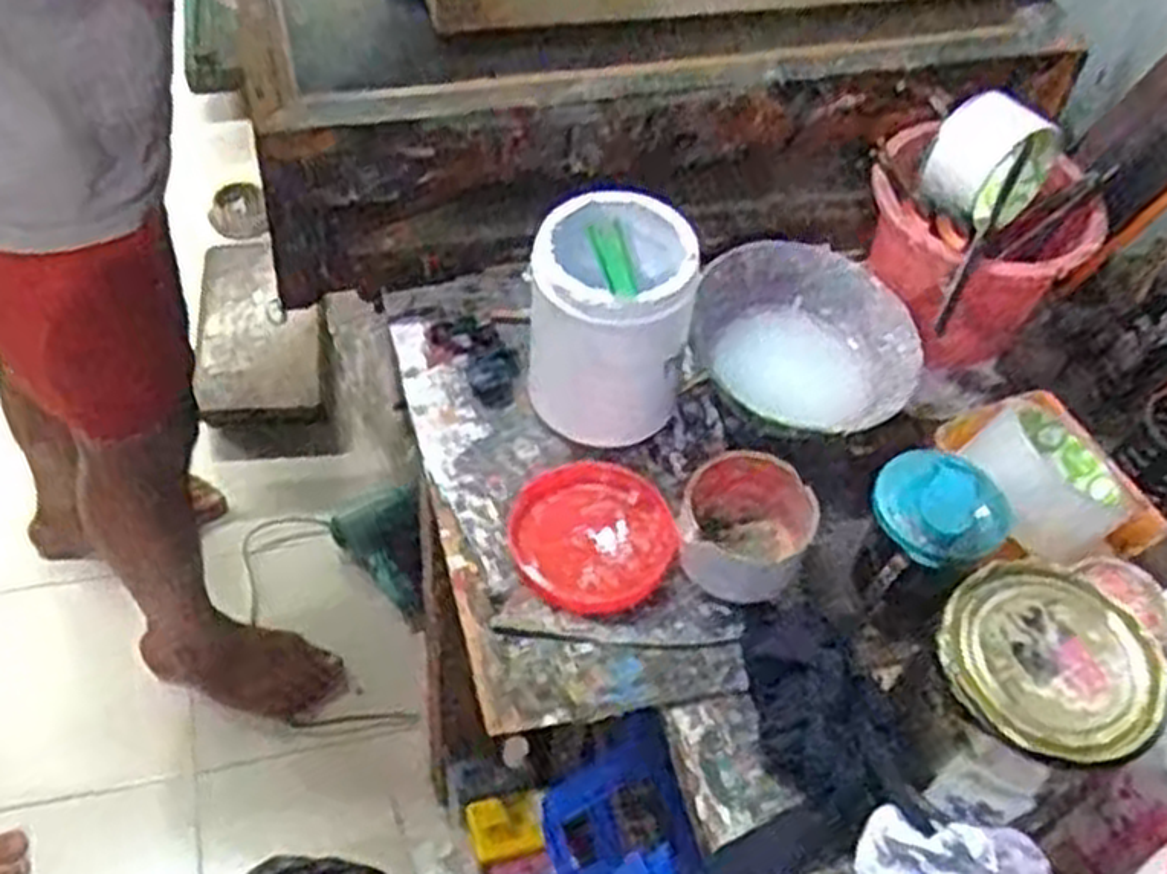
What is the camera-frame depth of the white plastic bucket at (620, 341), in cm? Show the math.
Opposite edges: (613, 190), (608, 449)
Actual size parallel to the image plane ~ 16.6 cm
Size in pixels = sqrt((613 - 608)**2 + (449 - 190)**2) = 259 px
Focal length ~ 1170 px
Depth = focal length * actual size / size in pixels = 1170 * 16.6 / 259 = 75.0 cm
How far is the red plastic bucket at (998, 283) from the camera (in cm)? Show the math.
Opposite edges: (934, 120), (934, 370)
Actual size parallel to the image plane ~ 17.6 cm
Size in pixels = 370 - 120 = 250 px
Depth = focal length * actual size / size in pixels = 1170 * 17.6 / 250 = 82.4 cm
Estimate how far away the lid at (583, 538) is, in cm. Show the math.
Opposite edges: (507, 537), (679, 537)
Actual size parallel to the image plane ~ 10.8 cm
Size in pixels = 679 - 507 = 172 px
Depth = focal length * actual size / size in pixels = 1170 * 10.8 / 172 = 73.5 cm
